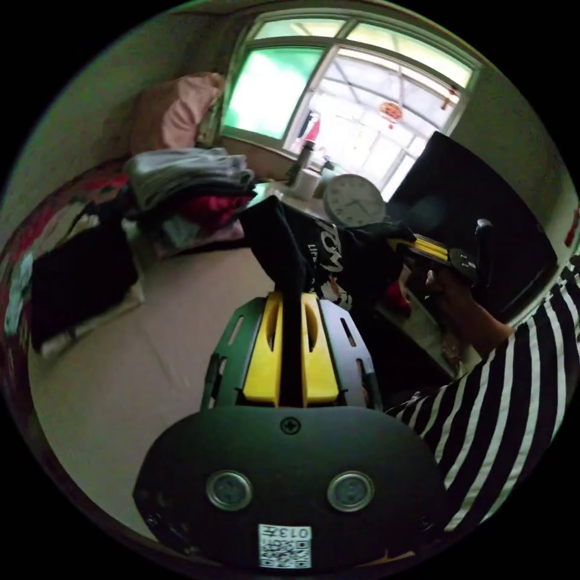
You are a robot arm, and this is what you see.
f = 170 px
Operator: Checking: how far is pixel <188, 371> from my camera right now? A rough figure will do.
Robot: about 330 millimeters
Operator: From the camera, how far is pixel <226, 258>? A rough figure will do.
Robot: about 556 millimeters
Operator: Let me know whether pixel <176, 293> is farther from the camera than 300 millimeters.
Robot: yes
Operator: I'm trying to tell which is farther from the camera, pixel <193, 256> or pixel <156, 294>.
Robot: pixel <193, 256>
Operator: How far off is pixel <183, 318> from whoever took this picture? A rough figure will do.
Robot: about 396 millimeters
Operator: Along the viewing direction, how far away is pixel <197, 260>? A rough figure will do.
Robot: about 509 millimeters
